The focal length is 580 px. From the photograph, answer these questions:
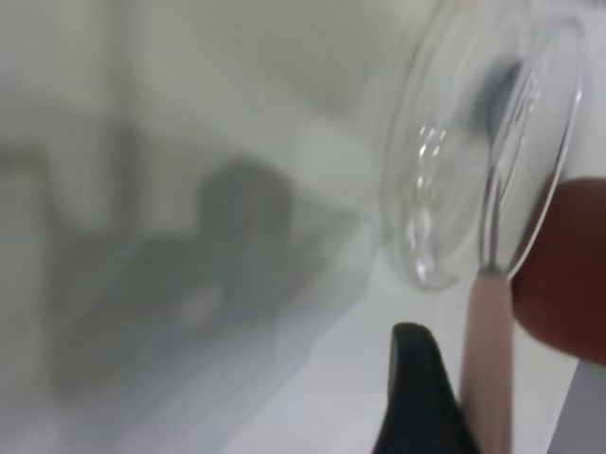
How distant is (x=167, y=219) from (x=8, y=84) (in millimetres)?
36

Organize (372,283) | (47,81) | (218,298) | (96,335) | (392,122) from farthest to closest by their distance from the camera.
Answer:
(372,283)
(392,122)
(218,298)
(96,335)
(47,81)

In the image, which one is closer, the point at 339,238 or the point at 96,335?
the point at 96,335

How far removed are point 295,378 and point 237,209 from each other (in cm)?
6.4

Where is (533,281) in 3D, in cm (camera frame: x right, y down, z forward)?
(11.0, 2.3, 28.7)

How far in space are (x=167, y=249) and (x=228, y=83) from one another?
33 millimetres

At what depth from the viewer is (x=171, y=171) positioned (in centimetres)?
10.2

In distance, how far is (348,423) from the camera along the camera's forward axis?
20.3cm

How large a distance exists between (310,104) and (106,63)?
0.169ft

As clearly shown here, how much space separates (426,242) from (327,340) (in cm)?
5.0

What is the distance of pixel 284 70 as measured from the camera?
11.8cm

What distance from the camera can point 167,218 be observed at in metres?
0.10

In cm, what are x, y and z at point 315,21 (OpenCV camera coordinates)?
(0.1, -4.4, 12.1)

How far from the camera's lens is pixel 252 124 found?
11.5 cm

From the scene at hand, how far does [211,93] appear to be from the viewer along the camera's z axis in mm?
104

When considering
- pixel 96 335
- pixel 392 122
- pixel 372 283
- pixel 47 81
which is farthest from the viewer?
pixel 372 283

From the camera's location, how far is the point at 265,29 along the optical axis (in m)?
0.11

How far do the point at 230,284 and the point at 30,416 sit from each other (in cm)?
4.6

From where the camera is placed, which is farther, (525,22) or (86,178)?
(525,22)

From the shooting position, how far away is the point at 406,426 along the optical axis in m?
0.09

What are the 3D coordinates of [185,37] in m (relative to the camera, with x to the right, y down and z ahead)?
(-0.020, -0.032, 0.095)

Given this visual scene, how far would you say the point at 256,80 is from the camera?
4.40 inches
